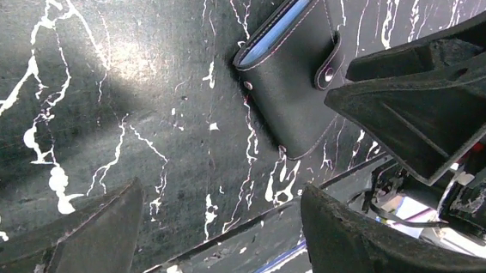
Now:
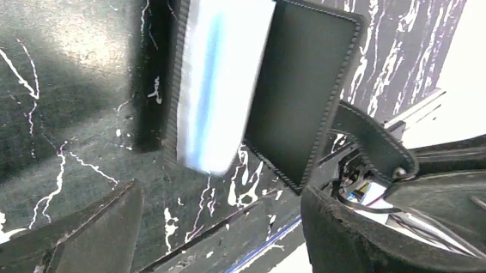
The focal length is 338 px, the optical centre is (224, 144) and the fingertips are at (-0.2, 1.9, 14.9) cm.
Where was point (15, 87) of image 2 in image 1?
[91, 56]
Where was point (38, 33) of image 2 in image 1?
[116, 7]
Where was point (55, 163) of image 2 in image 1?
[116, 134]
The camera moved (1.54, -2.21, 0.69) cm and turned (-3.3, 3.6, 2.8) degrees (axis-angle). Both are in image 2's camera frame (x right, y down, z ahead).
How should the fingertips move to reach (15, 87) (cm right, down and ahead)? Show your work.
Match in image 1: (91, 56)
Lens distortion: small
Without the rotation = (91, 56) rotated by (3.3, -3.6, -2.8) degrees = (58, 40)
Disparity in y = 40 - 87 = -47 px
Pixels from centre = 40 - 144 = -104 px
Depth = (focal length · move down - pixels from centre · move ahead) / disparity = (338 · (-2.21) - (-104) · 0.69) / (-47) = (-746.98 - (-71.76)) / (-47) = -675.22 / (-47) = 14.4 cm
Right of the camera = (x - centre x) · depth / focal length = (15 - 224) · 14.4 / 338 = -8.9 cm
Down from the camera = (y - centre y) · depth / focal length = (87 - 144) · 14.4 / 338 = -2.4 cm
From the fingertips = (right, down, depth) - fingertips = (-8.9, -2.4, 14.4) - (-0.2, 1.9, 14.9) = (-8.7, -4.3, -0.5) cm
Between the fingers? no
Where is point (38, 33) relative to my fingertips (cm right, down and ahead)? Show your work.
Match in image 1: (116, 7)
Lens distortion: small
Without the rotation = (116, 7) rotated by (3.3, -3.6, -2.8) degrees = (82, -13)
Disparity in y = -13 - 33 = -46 px
Pixels from centre = -13 - 144 = -157 px
Depth = (focal length · move down - pixels from centre · move ahead) / disparity = (338 · (-2.21) - (-157) · 0.69) / (-46) = (-746.98 - (-108.33)) / (-46) = -638.65 / (-46) = 13.9 cm
Right of the camera = (x - centre x) · depth / focal length = (38 - 224) · 13.9 / 338 = -7.6 cm
Down from the camera = (y - centre y) · depth / focal length = (33 - 144) · 13.9 / 338 = -4.6 cm
From the fingertips = (right, down, depth) - fingertips = (-7.6, -4.6, 13.9) - (-0.2, 1.9, 14.9) = (-7.4, -6.5, -1.0) cm
Between the fingers? no
